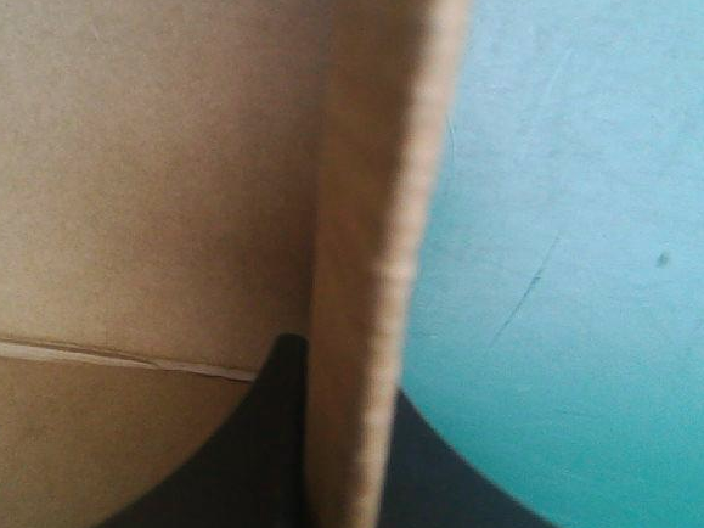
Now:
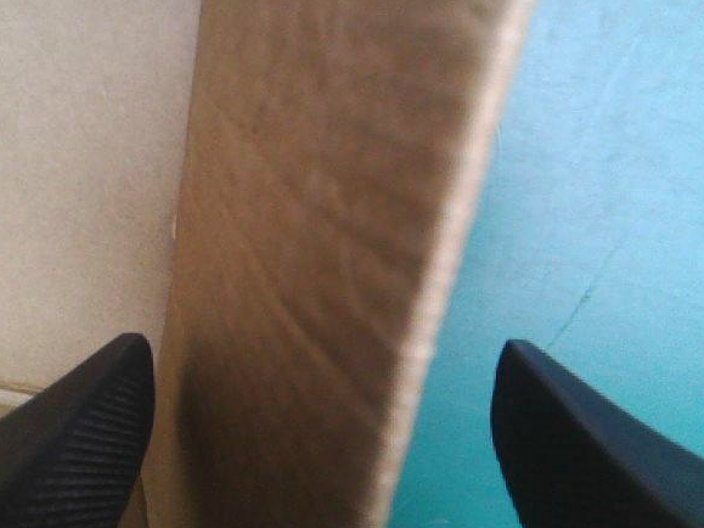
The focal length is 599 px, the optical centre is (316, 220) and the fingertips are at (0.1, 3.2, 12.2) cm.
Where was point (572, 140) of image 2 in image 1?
[517, 139]
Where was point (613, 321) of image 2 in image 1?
[560, 300]
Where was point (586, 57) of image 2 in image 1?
[526, 67]
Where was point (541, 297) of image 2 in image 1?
[497, 279]
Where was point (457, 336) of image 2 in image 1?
[424, 316]
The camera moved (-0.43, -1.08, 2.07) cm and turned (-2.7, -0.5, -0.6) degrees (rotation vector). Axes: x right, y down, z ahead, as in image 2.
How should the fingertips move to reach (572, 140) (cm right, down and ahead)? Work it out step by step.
Match in image 1: (517, 139)
Lens distortion: small
With the camera's turn undone = (517, 139) rotated by (2.7, 0.5, 0.6) degrees = (525, 112)
Parallax in x = 525 - 572 = -47 px
Pixels from centre = 525 - 316 = 209 px
Depth = (focal length · move right - pixels from centre · move ahead) / parallax = (599 · (-0.43) - 209 · 2.07) / (-47) = (-257.57 - 432.63) / (-47) = -690.2 / (-47) = 14.7 cm
Right of the camera = (x - centre x) · depth / focal length = (572 - 316) · 14.7 / 599 = 6.3 cm
Down from the camera = (y - centre y) · depth / focal length = (140 - 220) · 14.7 / 599 = -2.0 cm
From the fingertips = (right, down, depth) - fingertips = (6.3, -2.0, 14.7) - (0.1, 3.2, 12.2) = (6.2, -5.2, 2.5) cm
Would closing now pinch that exact spot? no
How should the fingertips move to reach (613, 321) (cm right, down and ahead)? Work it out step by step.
Match in image 1: (560, 300)
Lens distortion: small
With the camera's turn undone = (560, 300) rotated by (2.7, 0.5, 0.6) degrees = (564, 274)
Parallax in x = 564 - 613 = -49 px
Pixels from centre = 564 - 316 = 248 px
Depth = (focal length · move right - pixels from centre · move ahead) / parallax = (599 · (-0.43) - 248 · 2.07) / (-49) = (-257.57 - 513.36) / (-49) = -770.93 / (-49) = 15.7 cm
Right of the camera = (x - centre x) · depth / focal length = (613 - 316) · 15.7 / 599 = 7.8 cm
Down from the camera = (y - centre y) · depth / focal length = (321 - 220) · 15.7 / 599 = 2.6 cm
From the fingertips = (right, down, depth) - fingertips = (7.8, 2.6, 15.7) - (0.1, 3.2, 12.2) = (7.7, -0.6, 3.5) cm
Would closing now pinch that exact spot? no
